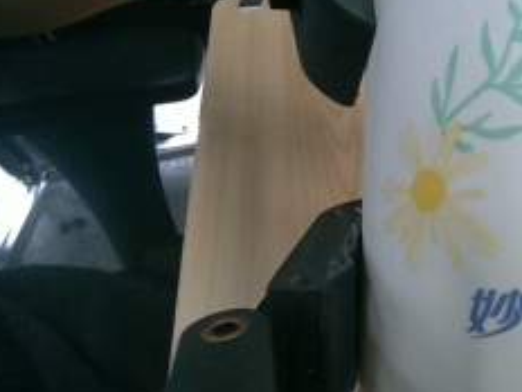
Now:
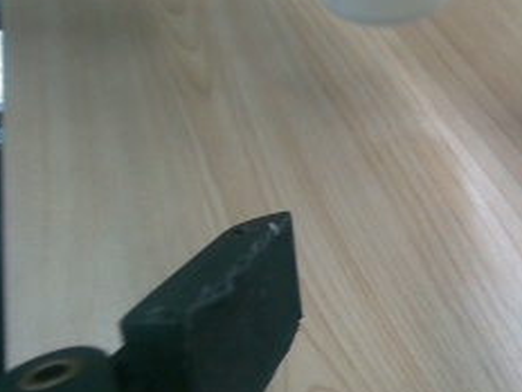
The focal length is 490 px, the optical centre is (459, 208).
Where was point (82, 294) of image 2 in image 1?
hidden
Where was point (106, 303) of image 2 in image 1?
hidden
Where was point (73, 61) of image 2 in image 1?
[251, 155]
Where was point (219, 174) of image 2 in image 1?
hidden
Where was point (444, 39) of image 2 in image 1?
out of view
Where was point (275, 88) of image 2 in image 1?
hidden
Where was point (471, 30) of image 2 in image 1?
out of view
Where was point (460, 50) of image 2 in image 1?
out of view
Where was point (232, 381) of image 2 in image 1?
on the gripper
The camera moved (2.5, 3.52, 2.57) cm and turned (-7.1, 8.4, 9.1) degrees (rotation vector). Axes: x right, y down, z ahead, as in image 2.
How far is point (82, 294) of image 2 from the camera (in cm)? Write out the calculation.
In image 1: hidden, so can't triangulate
Depth by eye ≈ 19.9 cm
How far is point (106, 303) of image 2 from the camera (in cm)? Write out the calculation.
In image 1: hidden, so can't triangulate
Depth by eye ≈ 19.6 cm
